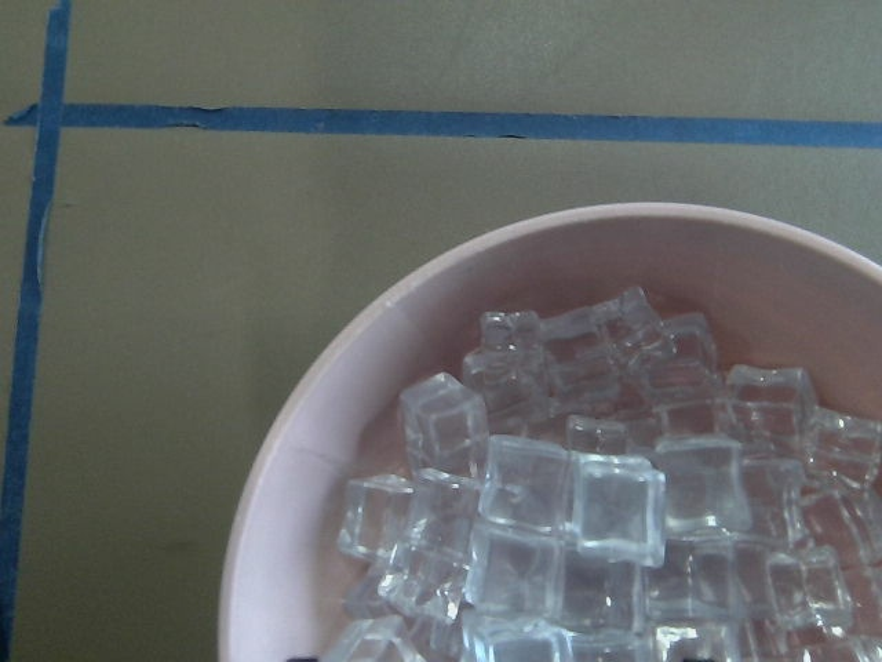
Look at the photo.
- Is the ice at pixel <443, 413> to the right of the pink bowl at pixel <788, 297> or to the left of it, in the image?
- Left
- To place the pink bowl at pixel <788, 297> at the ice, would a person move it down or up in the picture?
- Down
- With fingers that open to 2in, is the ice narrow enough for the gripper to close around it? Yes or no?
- Yes
